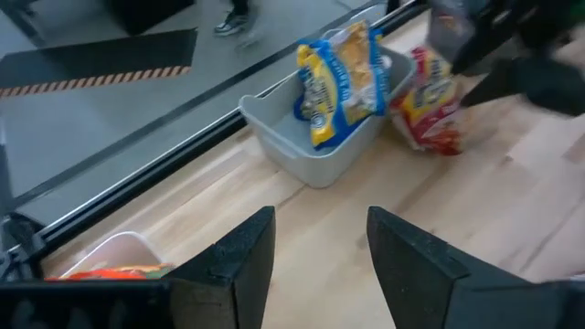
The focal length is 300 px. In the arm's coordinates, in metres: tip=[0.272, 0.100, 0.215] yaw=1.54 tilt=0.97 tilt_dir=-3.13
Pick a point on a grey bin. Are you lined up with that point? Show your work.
Grey bin: pixel (307, 167)
Spot straight below the gripper: (320, 319)
Offset right in the image ≈ -0.007 m
Offset up in the image ≈ 0.148 m
Image right, in the arm's axes = (cos(yaw), sin(yaw)) = (cos(1.54), sin(1.54)) = (0.031, 1.000)
Image up, in the arm's axes = (-sin(yaw), cos(yaw)) = (-1.000, 0.031)
Move = offset right × image right + offset up × image up = -0.007 × (0.031, 1.000) + 0.148 × (-1.000, 0.031) = (-0.148, -0.002) m
Target = tip + move = (0.272, 0.100) + (-0.148, -0.002) = (0.124, 0.098) m
Distance to move = √((-0.148)² + (-0.002)²) = 0.148 m
Lined up (within 0.02 m)? 0.148 ≥ 0.02, so no
